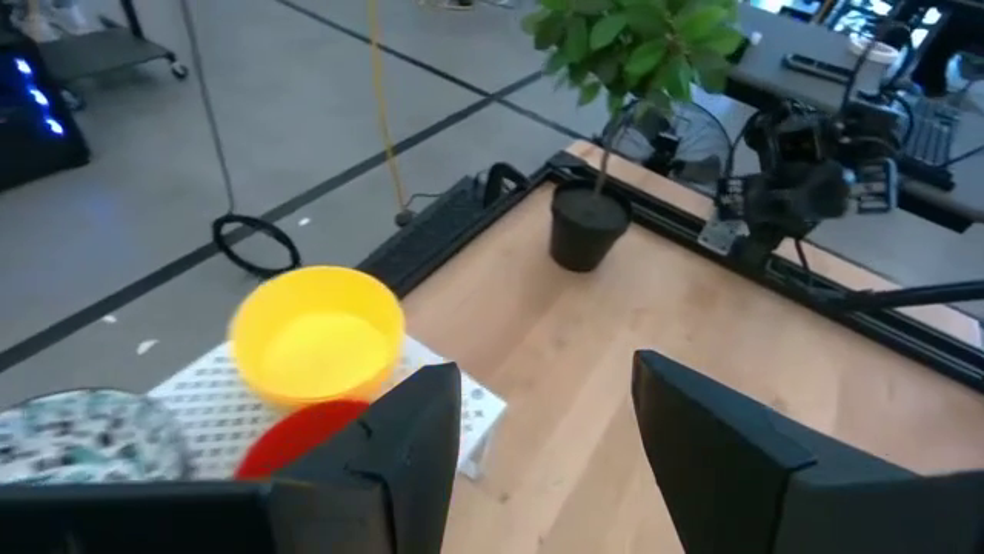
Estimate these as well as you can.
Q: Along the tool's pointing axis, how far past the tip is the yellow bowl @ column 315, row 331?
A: 26.5 centimeters
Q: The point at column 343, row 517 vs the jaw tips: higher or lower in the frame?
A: lower
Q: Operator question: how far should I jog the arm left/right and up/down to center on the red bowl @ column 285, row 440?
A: left 14.3 centimeters, down 14.5 centimeters
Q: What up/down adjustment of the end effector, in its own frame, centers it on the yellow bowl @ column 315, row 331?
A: down 11.8 centimeters
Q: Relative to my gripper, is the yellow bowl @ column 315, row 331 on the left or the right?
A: left
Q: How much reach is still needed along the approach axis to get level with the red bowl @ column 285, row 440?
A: 16.2 centimeters
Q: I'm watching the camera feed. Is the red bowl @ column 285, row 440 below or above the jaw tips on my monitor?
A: below
